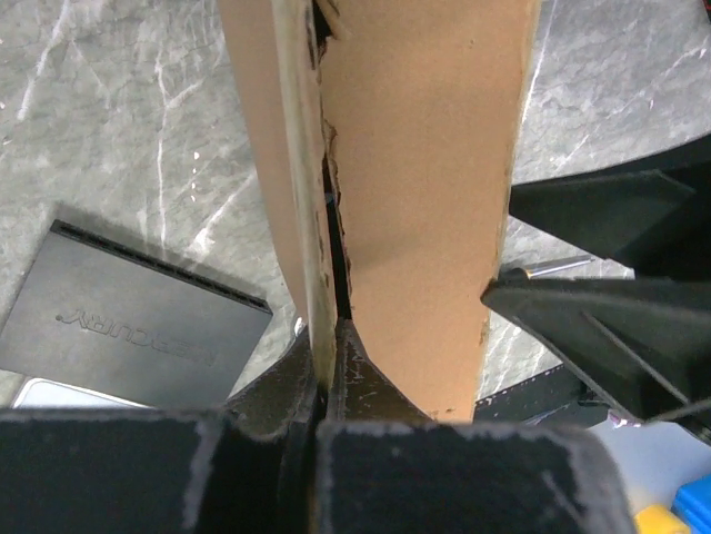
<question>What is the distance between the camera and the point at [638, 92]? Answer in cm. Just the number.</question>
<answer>46.5</answer>
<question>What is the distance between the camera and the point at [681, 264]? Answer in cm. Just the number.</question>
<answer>21.0</answer>
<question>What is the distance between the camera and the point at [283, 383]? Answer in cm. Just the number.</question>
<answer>9.1</answer>
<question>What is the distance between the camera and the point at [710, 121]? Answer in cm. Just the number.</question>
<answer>52.0</answer>
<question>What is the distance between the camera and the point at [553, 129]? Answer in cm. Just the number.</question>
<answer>44.0</answer>
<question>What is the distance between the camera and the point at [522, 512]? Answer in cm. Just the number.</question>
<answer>3.0</answer>
